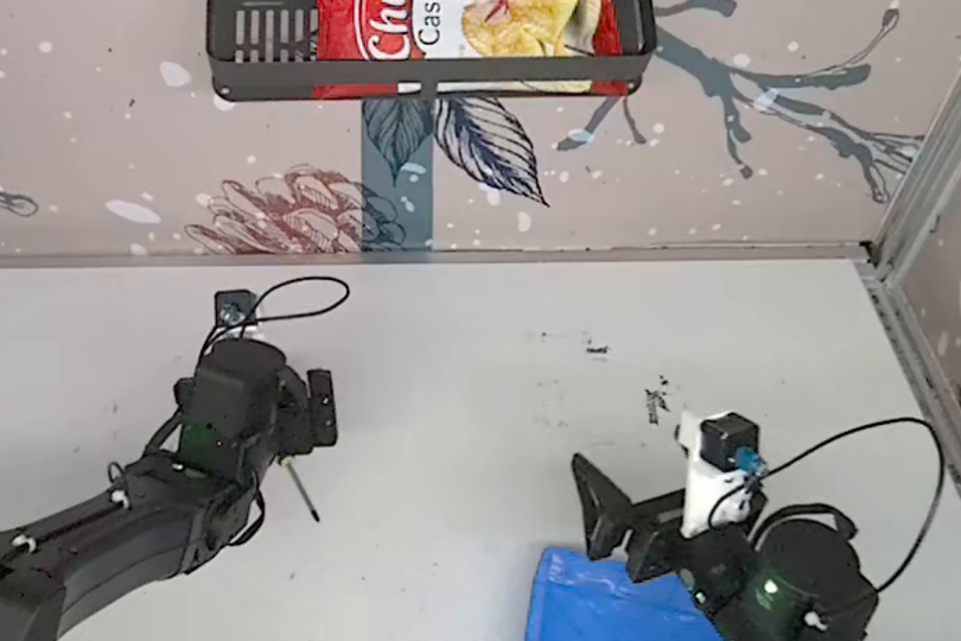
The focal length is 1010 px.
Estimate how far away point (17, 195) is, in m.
1.213
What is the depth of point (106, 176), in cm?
119.7
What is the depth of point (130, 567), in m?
0.610
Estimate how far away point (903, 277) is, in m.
1.263
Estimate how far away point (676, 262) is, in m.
1.263
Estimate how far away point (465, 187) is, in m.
1.217
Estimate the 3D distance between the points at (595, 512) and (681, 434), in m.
0.091
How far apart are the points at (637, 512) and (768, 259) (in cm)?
65.4
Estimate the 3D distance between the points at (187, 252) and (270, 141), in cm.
19.9
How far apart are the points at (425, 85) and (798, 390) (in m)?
0.541
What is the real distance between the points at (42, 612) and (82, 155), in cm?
78.2
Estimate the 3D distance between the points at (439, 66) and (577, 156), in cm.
33.9
